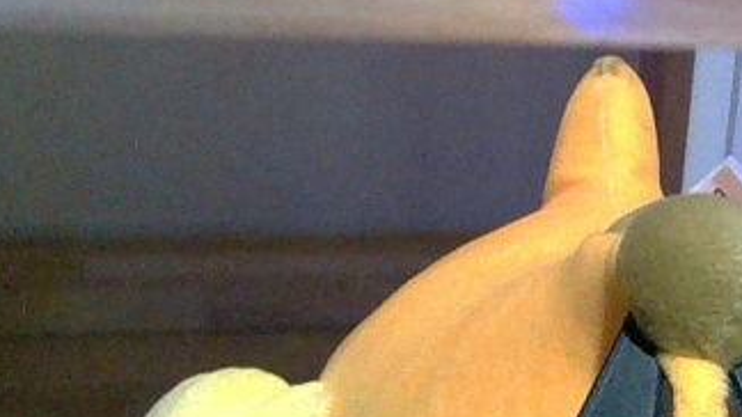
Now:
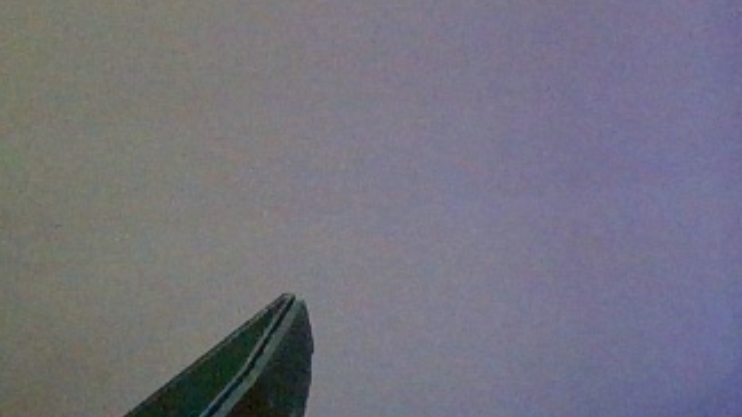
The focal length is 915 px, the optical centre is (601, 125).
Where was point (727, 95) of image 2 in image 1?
out of view
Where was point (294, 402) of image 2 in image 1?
on the gripper
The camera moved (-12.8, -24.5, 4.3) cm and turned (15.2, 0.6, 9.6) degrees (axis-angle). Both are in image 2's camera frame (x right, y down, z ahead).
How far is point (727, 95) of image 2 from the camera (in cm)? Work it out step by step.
In image 1: out of view, so can't triangulate
Depth ≈ 53.5 cm
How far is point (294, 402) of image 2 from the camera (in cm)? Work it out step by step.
In image 1: it moves with the camera, so can't triangulate
Depth ≈ 9.6 cm
